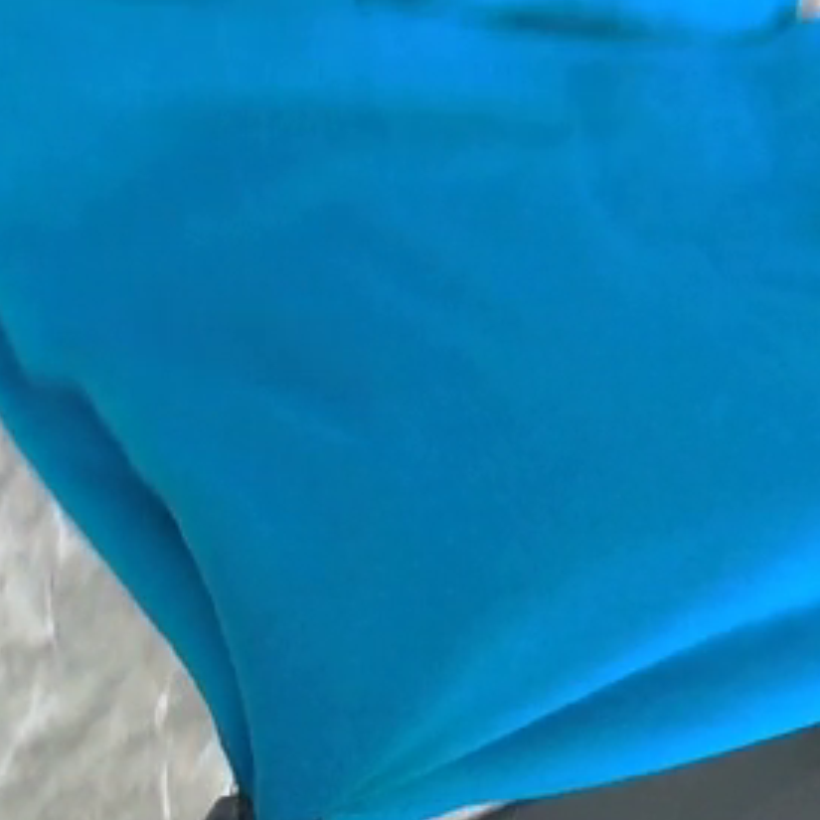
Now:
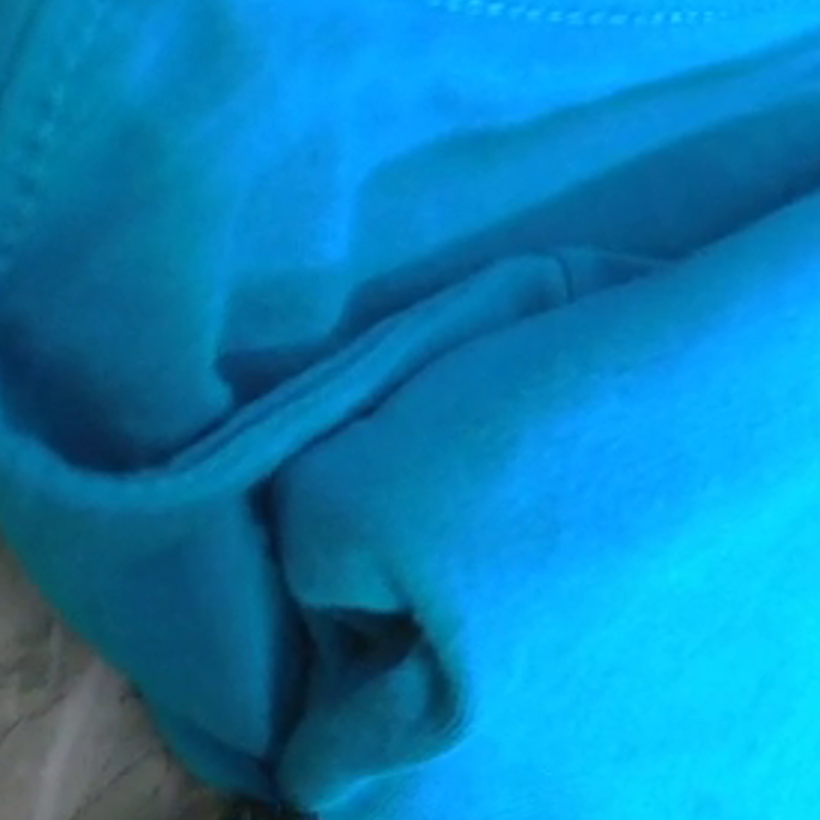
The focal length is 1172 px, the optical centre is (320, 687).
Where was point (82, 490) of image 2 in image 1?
moved
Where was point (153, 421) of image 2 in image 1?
moved
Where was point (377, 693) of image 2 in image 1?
moved
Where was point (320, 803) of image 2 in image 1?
moved
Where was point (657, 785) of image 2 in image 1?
out of view
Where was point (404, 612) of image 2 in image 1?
moved
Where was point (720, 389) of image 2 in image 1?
out of view
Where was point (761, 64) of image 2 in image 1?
out of view
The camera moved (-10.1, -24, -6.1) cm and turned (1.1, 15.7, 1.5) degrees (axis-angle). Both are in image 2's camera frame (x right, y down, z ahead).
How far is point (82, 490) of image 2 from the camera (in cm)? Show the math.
In image 1: it moved, so can't triangulate
Depth ≈ 9.6 cm
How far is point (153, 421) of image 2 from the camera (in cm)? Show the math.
In image 1: it moved, so can't triangulate
Depth ≈ 10.1 cm
